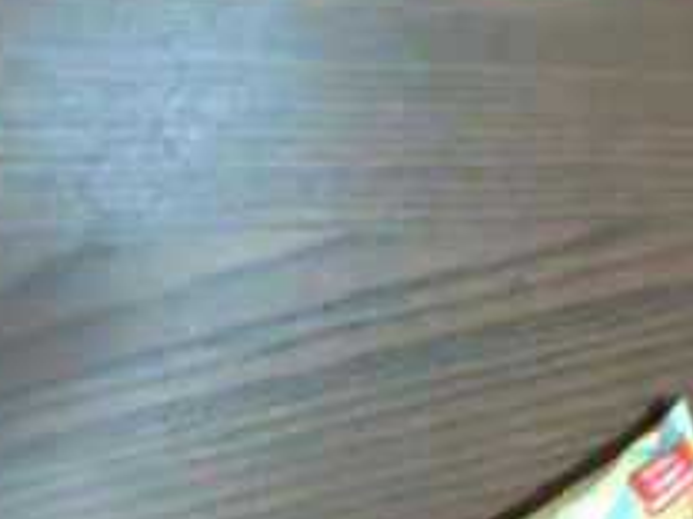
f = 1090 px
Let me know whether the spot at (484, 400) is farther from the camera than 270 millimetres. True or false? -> True.
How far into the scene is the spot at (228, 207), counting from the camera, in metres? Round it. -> About 0.34 metres.
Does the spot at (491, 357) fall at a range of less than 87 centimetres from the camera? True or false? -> True.
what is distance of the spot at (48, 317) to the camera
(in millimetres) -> About 326 millimetres.
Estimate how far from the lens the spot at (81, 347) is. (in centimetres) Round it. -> About 33 centimetres.
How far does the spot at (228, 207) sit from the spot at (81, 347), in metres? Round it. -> About 0.06 metres.
